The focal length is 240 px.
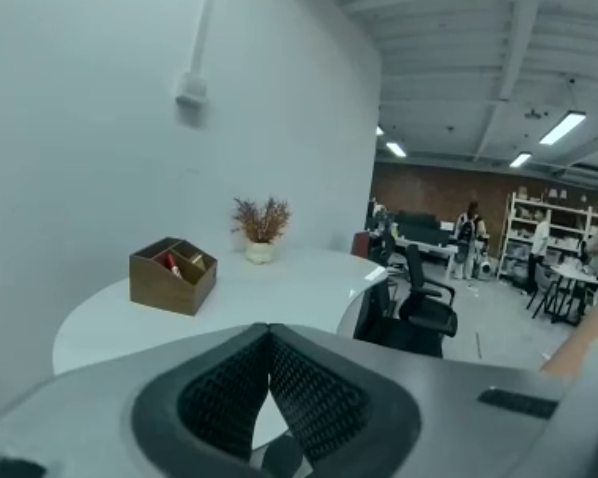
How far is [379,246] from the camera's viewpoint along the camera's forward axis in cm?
170.0

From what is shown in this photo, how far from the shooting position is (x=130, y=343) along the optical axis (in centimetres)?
36.2

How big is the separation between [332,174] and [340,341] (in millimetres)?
1614

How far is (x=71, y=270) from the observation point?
487 millimetres

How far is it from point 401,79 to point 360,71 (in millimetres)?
1398

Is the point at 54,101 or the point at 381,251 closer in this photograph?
the point at 54,101

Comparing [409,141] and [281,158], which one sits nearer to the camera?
[281,158]

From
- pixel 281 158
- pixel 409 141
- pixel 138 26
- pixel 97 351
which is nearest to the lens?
pixel 97 351

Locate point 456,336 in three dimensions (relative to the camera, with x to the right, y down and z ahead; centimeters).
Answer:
(185.0, 116.9, 252.6)

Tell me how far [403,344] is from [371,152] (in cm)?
171.9

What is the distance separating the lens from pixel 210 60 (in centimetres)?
66.5

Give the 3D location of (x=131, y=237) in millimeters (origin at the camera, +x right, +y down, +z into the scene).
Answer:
(-510, 7, 623)

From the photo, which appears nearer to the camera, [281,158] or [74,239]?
[74,239]

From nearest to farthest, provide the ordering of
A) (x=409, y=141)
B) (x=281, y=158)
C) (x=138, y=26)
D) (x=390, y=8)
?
(x=138, y=26) < (x=281, y=158) < (x=390, y=8) < (x=409, y=141)

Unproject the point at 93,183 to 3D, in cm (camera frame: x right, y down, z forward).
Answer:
(-55.3, -13.7, 49.0)

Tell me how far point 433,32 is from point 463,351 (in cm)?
316.1

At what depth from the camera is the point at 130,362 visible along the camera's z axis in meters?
0.069

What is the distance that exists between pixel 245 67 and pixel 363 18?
1.695 metres

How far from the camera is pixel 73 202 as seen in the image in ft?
1.497

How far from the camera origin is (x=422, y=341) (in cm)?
156.0

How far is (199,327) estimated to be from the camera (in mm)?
469

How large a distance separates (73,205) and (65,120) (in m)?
0.228

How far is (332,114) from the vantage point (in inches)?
57.00
